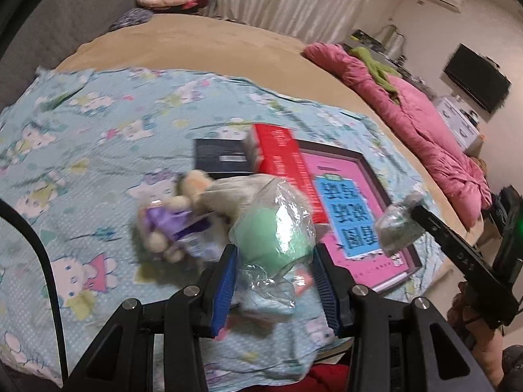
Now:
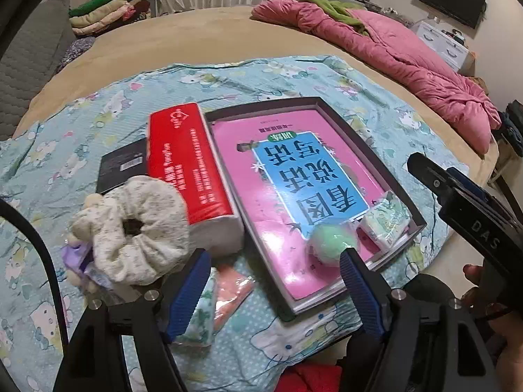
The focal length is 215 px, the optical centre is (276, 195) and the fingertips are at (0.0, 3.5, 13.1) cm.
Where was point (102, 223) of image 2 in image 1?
[249, 203]
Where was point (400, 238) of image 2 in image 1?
[401, 273]
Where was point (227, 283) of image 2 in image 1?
[298, 277]
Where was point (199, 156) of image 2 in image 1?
[306, 177]
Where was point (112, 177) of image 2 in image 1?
[214, 162]
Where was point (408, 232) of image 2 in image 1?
[407, 271]
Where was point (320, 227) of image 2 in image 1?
[355, 252]
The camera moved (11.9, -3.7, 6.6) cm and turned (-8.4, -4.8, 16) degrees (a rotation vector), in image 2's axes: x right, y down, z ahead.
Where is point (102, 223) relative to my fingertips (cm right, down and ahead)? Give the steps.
Same point in image 1: (249, 203)
Lens distortion: too large to triangulate
Depth by eye ≈ 11.4 cm
Right of the camera ≈ -12.4 cm
Down from the camera ≈ 2.0 cm
Offset = (right, down, depth) − fingertips = (-12.4, 2.0, 11.4) − (0.0, 3.5, 13.1) = (-12.4, -1.5, -1.7) cm
Between the fingers? no
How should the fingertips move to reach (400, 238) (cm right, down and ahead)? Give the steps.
Same point in image 1: (401, 273)
Lens distortion: too large to triangulate
Depth by eye ≈ 25.6 cm
Right of the camera ≈ 17.0 cm
Down from the camera ≈ 5.9 cm
Offset = (right, down, depth) − fingertips = (17.0, 5.9, 25.6) − (0.0, 3.5, 13.1) = (17.0, 2.4, 12.5) cm
Between the fingers? no
